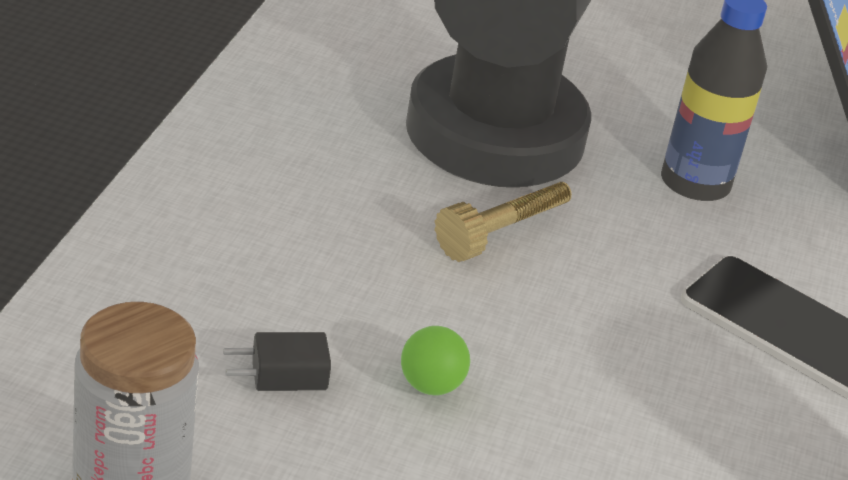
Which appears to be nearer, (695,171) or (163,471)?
(163,471)

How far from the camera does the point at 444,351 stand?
1.080 m

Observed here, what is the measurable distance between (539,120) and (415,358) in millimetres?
282

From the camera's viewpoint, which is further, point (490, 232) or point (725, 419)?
point (490, 232)

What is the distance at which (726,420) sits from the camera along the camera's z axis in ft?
3.690

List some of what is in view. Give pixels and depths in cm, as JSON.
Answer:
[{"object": "bottle", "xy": [717, 104], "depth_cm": 126.2}, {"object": "charger", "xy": [286, 361], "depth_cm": 107.6}]

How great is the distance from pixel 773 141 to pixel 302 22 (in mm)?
385

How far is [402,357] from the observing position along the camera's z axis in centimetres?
109.4

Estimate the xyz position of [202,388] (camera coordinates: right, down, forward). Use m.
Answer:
(-0.134, 0.090, 1.084)

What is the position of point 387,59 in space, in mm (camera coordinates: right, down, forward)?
(-29, -142, 1408)

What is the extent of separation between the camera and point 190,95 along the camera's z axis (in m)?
1.331

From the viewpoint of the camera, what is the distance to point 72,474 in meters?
0.995

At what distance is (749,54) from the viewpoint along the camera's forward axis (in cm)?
124.6

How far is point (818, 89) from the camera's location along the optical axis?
1.461 m

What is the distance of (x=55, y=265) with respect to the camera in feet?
3.793

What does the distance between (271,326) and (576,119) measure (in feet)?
1.010

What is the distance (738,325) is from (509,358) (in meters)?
0.162
